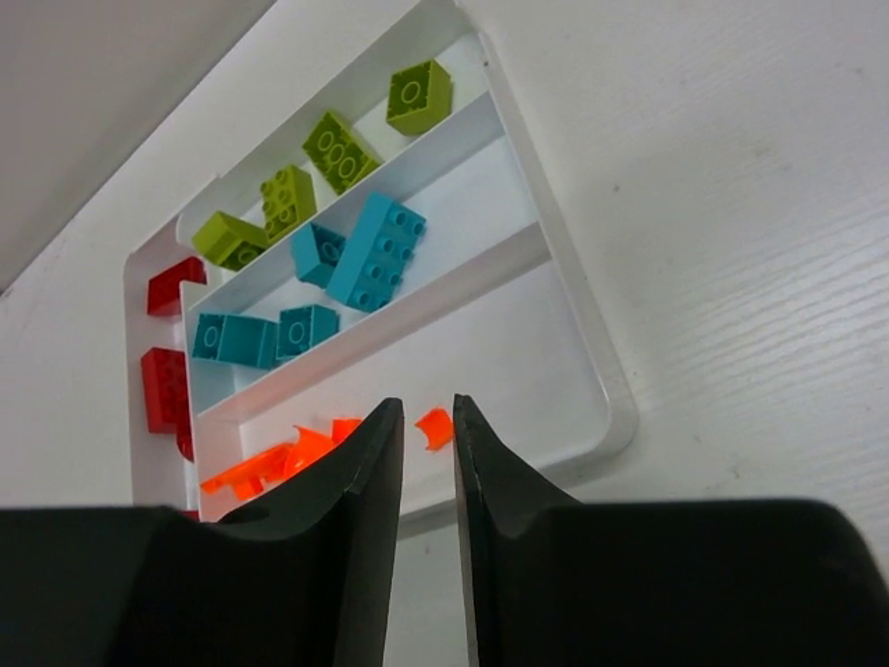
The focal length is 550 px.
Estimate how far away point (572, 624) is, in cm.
3.0
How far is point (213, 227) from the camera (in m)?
0.363
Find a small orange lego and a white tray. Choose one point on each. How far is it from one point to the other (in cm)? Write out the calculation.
Small orange lego: pixel (436, 424), depth ≈ 28.9 cm
White tray: pixel (492, 318), depth ≈ 28.3 cm
Gap in the image plane ≈ 6.2 cm
Depth gap = 28.9 - 28.3 = 0.6 cm
Total distance = √(gap in the image plane² + depth gap²) = √(6.2² + 0.6²) = 6.2 cm
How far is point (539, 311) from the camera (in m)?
0.269
